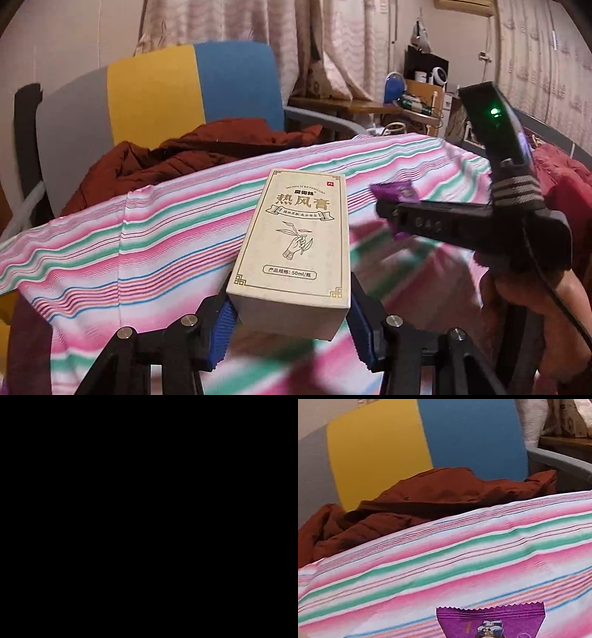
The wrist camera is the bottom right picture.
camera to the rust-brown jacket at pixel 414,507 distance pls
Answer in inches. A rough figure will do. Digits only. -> 18
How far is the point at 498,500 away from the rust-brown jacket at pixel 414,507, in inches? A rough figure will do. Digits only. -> 6
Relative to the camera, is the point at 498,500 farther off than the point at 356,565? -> yes
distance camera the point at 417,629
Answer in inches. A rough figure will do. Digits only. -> 7
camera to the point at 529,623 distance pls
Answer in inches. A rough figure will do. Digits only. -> 4
